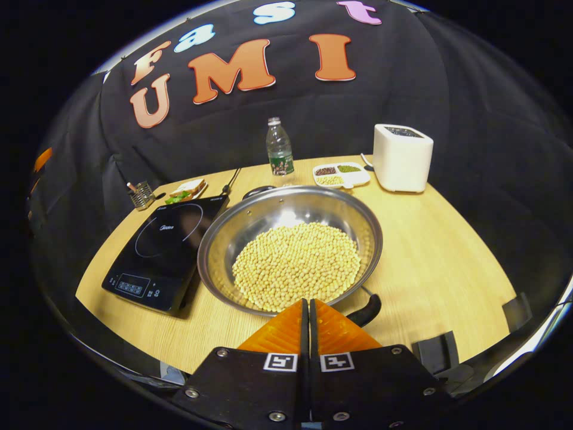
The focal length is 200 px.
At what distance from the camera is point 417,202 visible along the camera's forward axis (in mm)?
363

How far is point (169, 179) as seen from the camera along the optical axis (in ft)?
2.920

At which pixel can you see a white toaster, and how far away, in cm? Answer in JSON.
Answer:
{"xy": [403, 157], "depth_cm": 35.0}

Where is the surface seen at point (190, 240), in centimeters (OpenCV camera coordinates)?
(-17.7, 5.2, 31.7)

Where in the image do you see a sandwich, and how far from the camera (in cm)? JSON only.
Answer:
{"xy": [186, 190], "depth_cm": 55.2}

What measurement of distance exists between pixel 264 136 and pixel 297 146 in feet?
0.475

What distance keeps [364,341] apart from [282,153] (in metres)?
0.445

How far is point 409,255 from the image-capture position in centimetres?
25.3

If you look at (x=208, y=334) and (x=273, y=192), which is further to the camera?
(x=273, y=192)

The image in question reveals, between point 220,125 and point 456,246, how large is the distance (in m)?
0.883

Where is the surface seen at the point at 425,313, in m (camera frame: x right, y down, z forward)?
(0.174, 0.144, 0.163)

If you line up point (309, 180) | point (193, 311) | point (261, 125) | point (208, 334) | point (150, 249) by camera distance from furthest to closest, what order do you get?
point (261, 125)
point (309, 180)
point (150, 249)
point (193, 311)
point (208, 334)

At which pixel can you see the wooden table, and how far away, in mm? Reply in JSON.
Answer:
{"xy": [437, 262], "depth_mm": 223}

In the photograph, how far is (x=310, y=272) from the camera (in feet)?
0.834

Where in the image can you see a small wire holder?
(142,195)

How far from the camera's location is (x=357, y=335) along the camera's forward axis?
0.081 metres

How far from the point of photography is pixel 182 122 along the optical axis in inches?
26.69

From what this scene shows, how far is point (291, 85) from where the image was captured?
578mm

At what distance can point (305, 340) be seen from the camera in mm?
83

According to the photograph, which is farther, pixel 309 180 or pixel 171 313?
pixel 309 180

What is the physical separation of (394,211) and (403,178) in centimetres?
10.3

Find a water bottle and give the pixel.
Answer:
[280, 146]

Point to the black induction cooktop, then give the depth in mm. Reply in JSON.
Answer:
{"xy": [165, 251], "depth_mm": 304}
